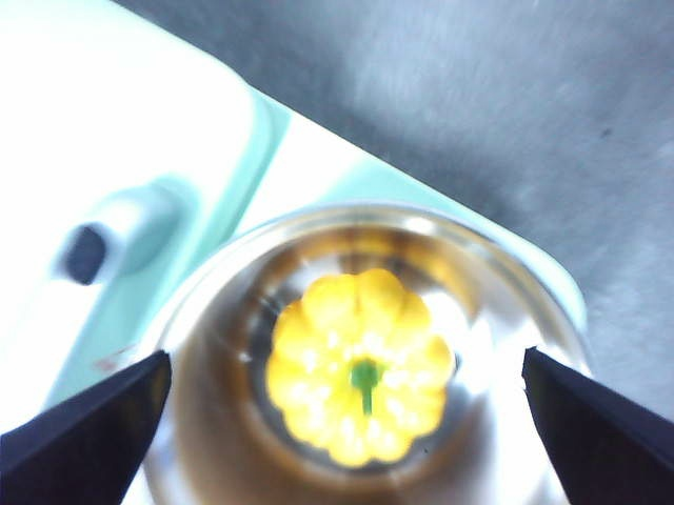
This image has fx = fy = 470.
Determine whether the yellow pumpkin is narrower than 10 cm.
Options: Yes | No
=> Yes
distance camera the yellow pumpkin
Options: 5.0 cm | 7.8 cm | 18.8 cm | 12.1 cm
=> 18.8 cm
